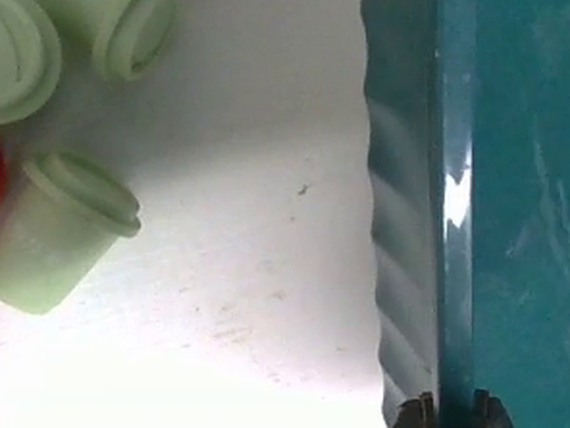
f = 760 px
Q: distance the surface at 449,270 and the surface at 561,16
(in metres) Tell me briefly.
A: Close to 0.102 m.
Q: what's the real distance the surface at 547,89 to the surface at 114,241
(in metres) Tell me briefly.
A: Around 0.133 m.
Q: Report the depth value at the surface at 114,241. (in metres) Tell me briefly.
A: About 0.237 m from the camera.
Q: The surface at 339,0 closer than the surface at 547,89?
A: No
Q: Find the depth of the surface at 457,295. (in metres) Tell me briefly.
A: Close to 0.105 m.
